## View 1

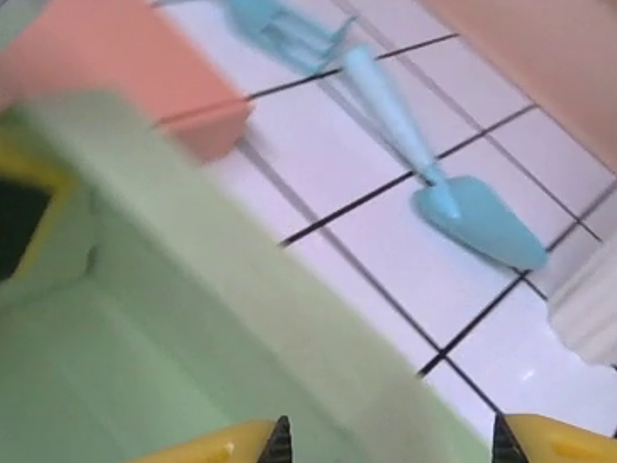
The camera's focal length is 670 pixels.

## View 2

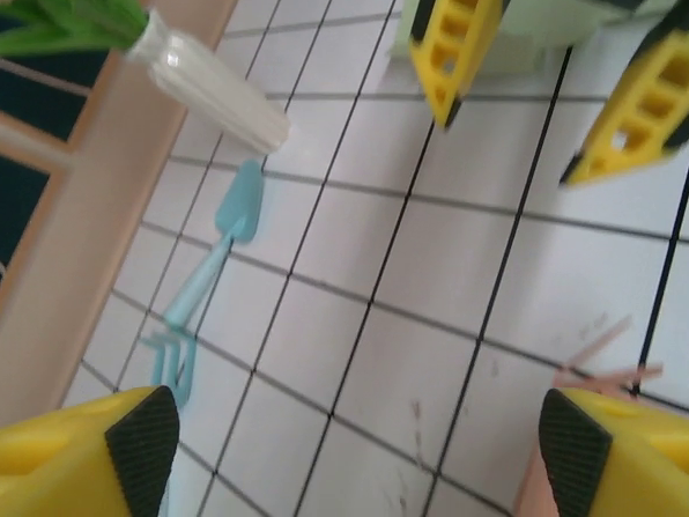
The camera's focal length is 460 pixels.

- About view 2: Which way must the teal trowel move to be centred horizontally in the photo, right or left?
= right
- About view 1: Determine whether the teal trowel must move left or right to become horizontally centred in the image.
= left
